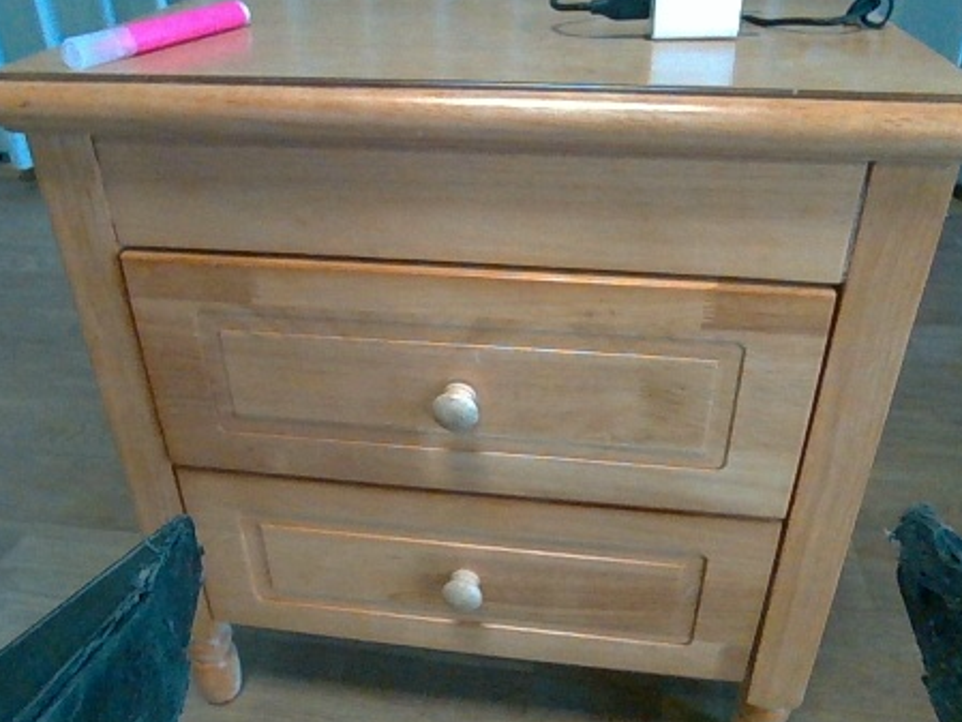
the drawer at 613,388 span: 14.5 inches
the drawer at 613,388 depth (from camera): 17.8 inches
